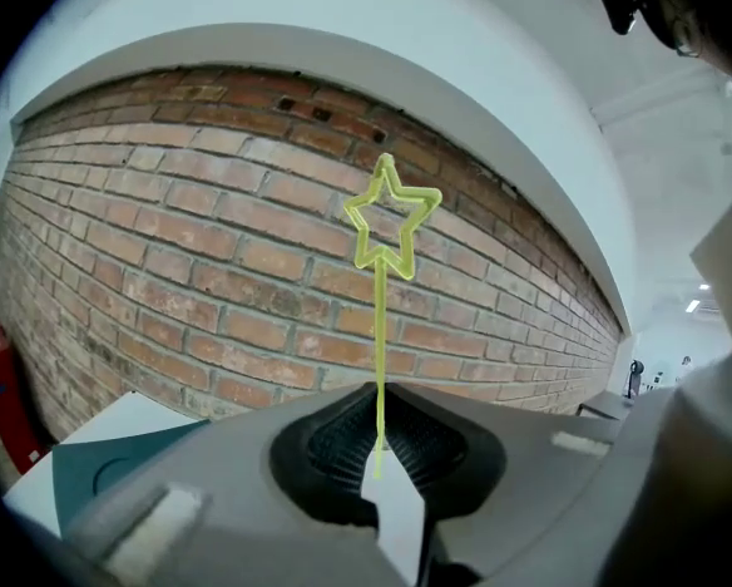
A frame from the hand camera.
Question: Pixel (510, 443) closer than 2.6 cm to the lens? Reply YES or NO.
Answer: NO

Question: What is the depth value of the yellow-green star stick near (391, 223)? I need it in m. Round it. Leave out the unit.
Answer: 0.33

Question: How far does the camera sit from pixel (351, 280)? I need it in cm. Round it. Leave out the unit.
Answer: 32

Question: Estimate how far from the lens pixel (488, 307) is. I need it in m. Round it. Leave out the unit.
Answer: 0.40

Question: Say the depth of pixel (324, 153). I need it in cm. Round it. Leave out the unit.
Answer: 29

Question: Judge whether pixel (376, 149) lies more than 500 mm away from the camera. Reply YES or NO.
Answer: NO

